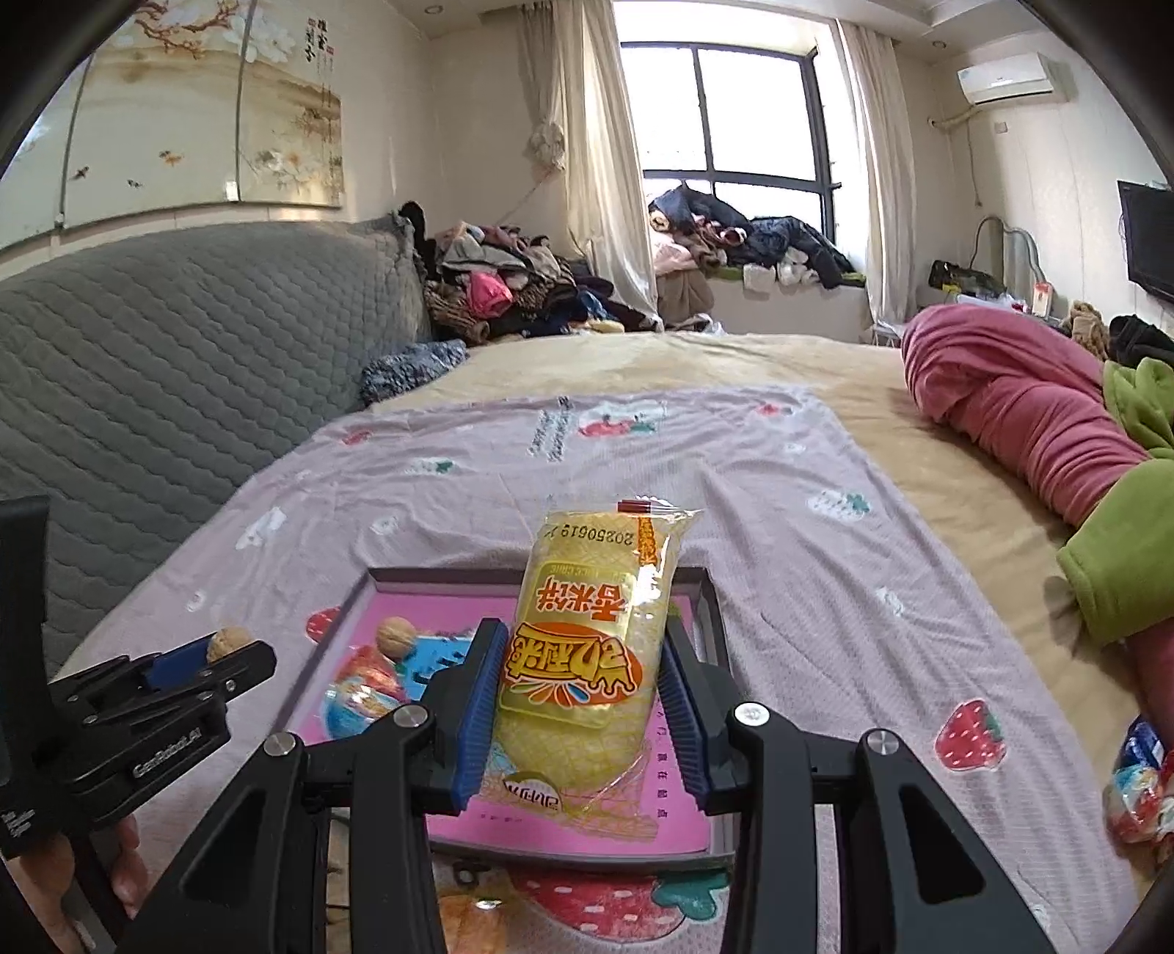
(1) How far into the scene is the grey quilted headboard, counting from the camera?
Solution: 652 millimeters
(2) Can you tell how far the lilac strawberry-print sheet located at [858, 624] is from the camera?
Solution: 302 millimeters
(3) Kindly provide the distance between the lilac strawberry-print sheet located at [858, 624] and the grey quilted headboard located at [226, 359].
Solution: 1072 millimeters
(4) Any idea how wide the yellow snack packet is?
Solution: 36 millimeters
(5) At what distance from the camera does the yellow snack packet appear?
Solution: 95 millimeters
